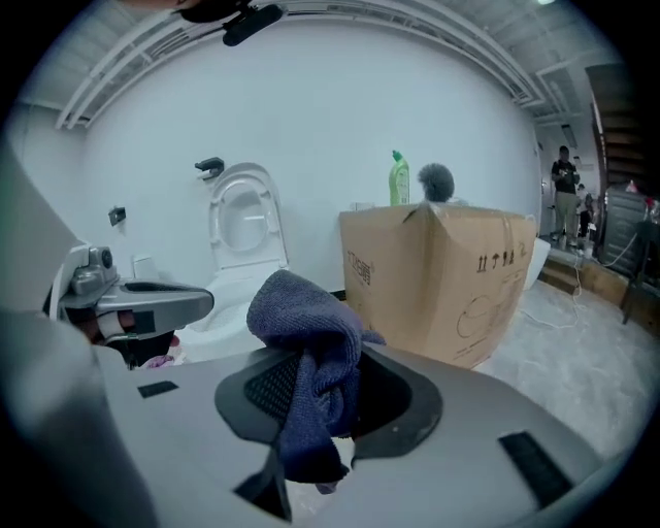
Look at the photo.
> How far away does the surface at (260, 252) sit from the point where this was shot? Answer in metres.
approx. 0.677m
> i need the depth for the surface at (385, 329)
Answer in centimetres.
approx. 46.2cm
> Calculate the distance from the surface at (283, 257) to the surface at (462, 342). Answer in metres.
approx. 0.741m
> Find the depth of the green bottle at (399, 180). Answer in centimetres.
approx. 48.8cm
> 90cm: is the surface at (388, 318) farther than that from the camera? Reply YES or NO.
NO
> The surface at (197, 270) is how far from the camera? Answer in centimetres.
approx. 90.3cm
